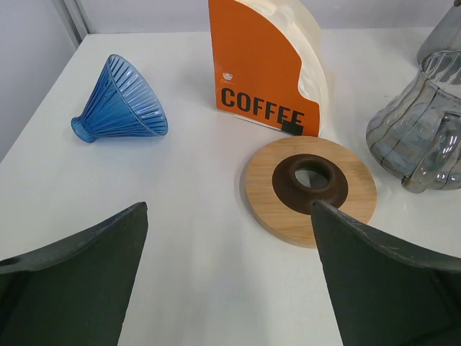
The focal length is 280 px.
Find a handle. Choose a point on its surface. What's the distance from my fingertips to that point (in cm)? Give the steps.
Where the fingertips would meet: at (229, 208), depth ≈ 14.9 cm
Handle: at (444, 144), depth ≈ 21.9 cm
Forward = object depth - fingertip depth = 21.9 - 14.9 = 7.0 cm
Right of the fingertips ≈ 16.8 cm
Down from the fingertips ≈ -4.2 cm
Straight-line distance = √(forward² + right² + down²) = √(7.0² + 16.8² + (-4.2)²) = 18.7 cm
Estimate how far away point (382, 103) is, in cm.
34.0
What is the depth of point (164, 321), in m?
0.199
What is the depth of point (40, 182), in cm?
28.0
